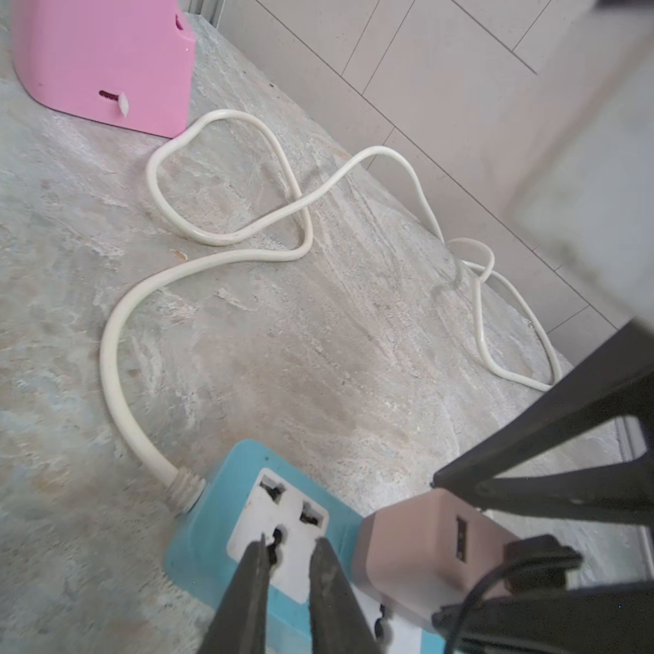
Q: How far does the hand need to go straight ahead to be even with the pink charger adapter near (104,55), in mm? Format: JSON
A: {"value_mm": 238}
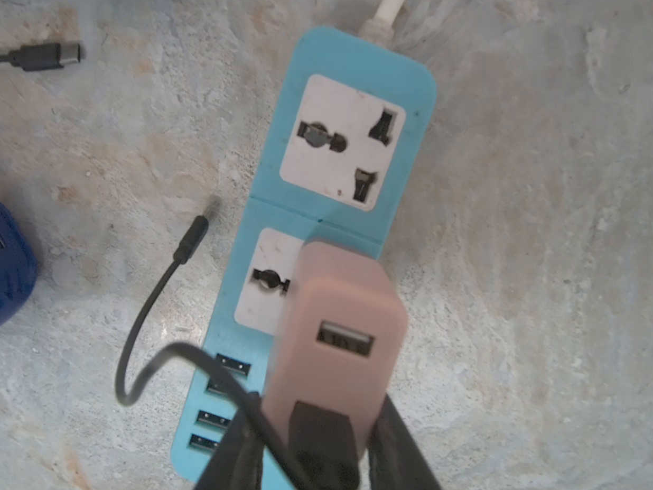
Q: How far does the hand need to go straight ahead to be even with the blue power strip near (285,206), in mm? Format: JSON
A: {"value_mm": 45}
